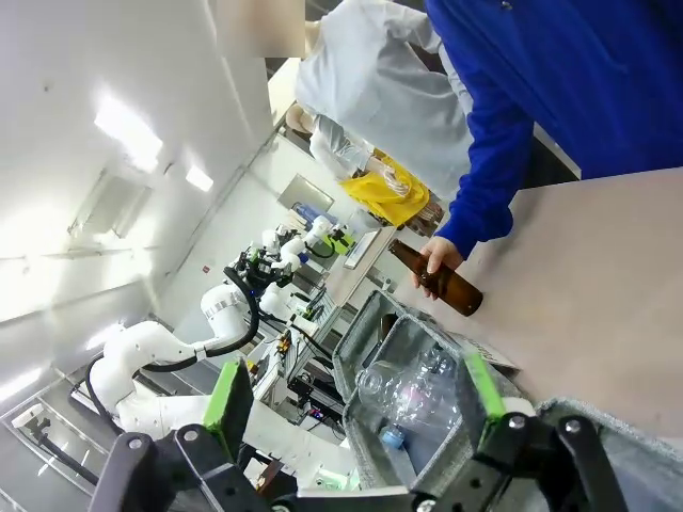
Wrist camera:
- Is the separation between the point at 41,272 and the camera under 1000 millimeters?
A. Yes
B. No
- B
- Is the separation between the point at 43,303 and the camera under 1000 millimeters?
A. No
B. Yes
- A
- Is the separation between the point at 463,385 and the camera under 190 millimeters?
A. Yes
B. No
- A
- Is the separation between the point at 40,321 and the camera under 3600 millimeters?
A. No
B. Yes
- B
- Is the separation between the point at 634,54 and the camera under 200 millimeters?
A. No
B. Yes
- A
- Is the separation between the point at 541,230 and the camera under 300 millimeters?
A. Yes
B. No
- B
